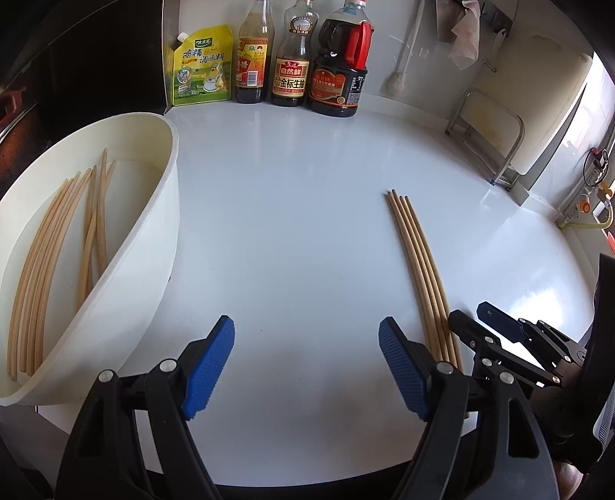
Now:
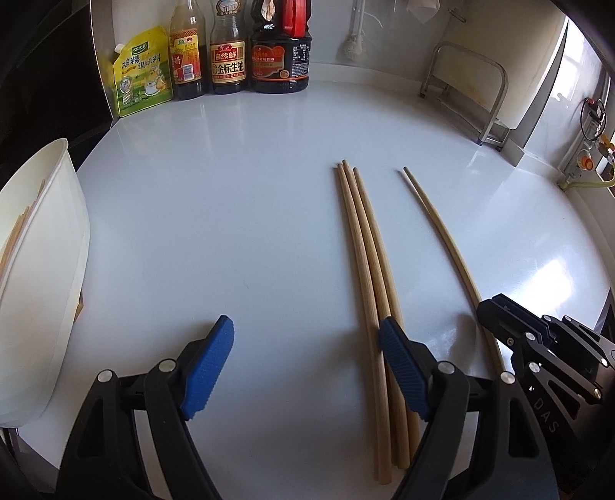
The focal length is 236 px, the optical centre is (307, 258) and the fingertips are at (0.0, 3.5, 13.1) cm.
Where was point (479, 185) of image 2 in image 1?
[487, 219]
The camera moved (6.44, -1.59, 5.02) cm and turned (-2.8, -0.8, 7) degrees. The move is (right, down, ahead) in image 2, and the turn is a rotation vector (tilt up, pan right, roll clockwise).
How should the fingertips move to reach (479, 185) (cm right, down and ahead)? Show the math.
In image 1: (487, 219)
Lens distortion: too large to triangulate
Depth by eye ~ 22.8 cm
Right of the camera ~ 21.6 cm
Down from the camera ~ -9.2 cm
Offset = (right, down, depth) - fingertips = (21.6, -9.2, 22.8) - (0.0, 3.5, 13.1) = (21.6, -12.7, 9.7) cm
Between the fingers? no
